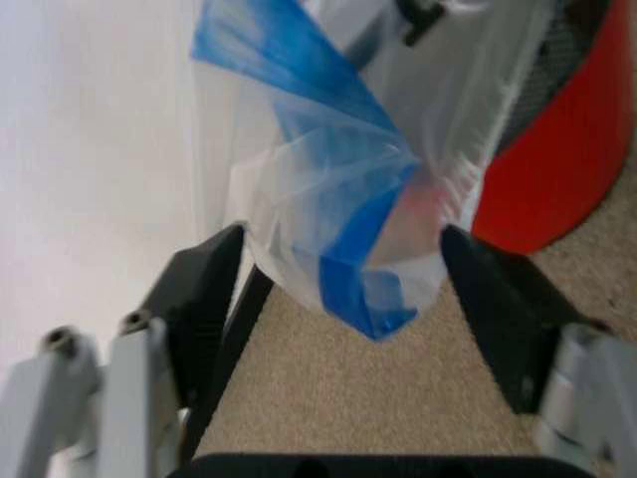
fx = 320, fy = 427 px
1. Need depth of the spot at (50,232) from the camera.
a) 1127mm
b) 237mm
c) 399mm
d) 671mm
c
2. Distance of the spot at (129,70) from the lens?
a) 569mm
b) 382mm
b
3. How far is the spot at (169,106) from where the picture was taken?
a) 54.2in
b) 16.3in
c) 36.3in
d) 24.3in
b
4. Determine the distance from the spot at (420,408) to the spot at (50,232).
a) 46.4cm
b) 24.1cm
a
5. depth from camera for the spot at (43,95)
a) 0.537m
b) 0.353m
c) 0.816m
b
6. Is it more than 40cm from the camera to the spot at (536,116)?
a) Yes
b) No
b
